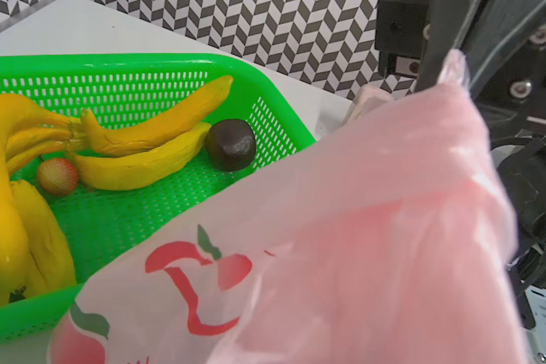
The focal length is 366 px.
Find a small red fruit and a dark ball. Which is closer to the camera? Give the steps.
Small red fruit: pixel (56, 177), depth ≈ 36.1 cm
Dark ball: pixel (229, 144), depth ≈ 42.9 cm
Comparison: 36.1 < 42.9
Closer: small red fruit
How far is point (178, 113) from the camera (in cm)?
44.0
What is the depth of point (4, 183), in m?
0.266
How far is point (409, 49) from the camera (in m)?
0.183
